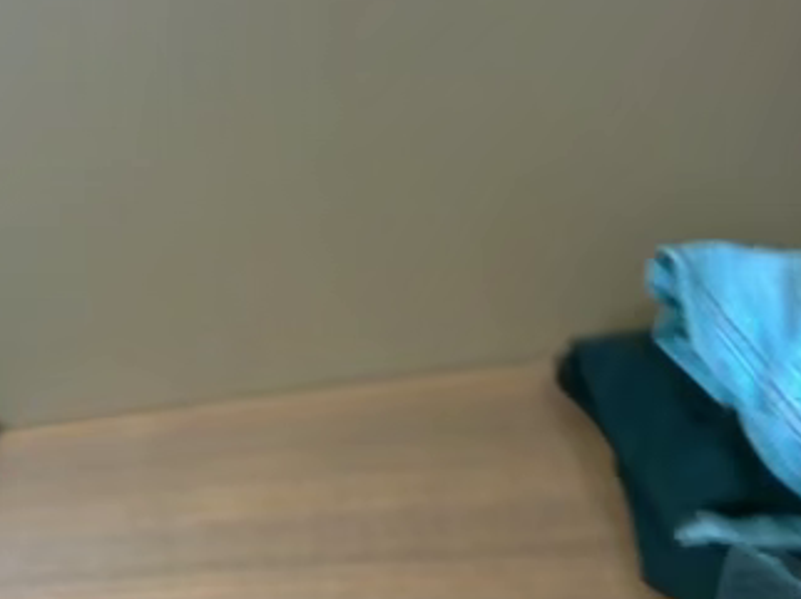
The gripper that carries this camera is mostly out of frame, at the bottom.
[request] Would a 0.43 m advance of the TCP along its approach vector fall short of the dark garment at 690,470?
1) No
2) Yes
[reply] 1
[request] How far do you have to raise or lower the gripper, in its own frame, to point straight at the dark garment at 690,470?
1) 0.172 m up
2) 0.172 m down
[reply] 2
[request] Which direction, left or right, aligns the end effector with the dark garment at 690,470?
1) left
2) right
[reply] 2
